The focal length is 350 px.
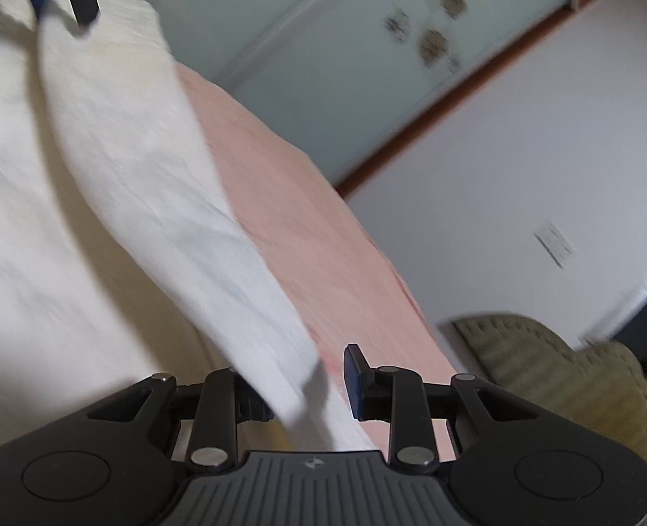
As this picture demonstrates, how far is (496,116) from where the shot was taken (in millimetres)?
1373

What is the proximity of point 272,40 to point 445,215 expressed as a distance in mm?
974

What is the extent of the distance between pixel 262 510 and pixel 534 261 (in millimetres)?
1431

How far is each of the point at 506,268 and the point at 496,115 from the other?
719 mm

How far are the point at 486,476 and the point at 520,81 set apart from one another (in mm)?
1836

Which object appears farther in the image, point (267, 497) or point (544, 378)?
point (544, 378)

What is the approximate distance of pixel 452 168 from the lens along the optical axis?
4.711 feet

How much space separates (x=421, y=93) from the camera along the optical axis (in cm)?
140.6

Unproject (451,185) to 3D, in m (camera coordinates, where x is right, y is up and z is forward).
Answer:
(0.557, 0.342, 1.426)

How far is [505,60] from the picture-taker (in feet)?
4.44

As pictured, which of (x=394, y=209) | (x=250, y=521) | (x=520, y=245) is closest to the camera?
(x=250, y=521)

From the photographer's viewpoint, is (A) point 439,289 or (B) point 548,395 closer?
(B) point 548,395

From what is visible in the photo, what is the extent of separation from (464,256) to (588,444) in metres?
1.40

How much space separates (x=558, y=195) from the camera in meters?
1.19

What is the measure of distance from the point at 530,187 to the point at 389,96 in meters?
0.70

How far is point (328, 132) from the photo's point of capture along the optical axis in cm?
134.8

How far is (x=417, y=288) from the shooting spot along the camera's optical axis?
141.6cm

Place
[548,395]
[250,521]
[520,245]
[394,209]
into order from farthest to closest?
[394,209] > [520,245] > [548,395] > [250,521]

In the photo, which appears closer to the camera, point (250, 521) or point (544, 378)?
point (250, 521)

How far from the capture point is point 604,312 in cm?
101.9

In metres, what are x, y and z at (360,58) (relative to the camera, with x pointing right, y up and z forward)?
(0.134, 0.736, 1.095)

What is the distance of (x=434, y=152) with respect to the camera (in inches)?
58.53

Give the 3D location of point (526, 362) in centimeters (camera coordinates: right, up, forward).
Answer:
(76.1, -36.7, 110.3)
